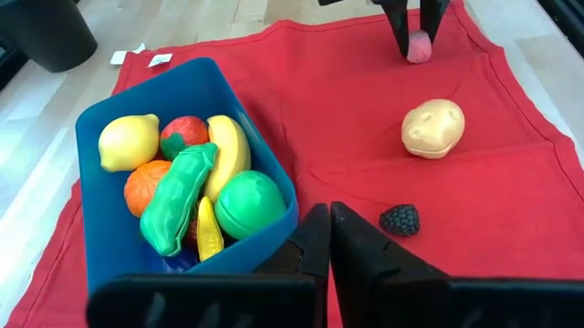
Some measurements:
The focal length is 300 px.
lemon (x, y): 128,142
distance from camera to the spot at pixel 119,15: 502mm
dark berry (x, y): 400,219
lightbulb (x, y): not in the image
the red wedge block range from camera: no red wedge block visible
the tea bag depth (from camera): not in this picture
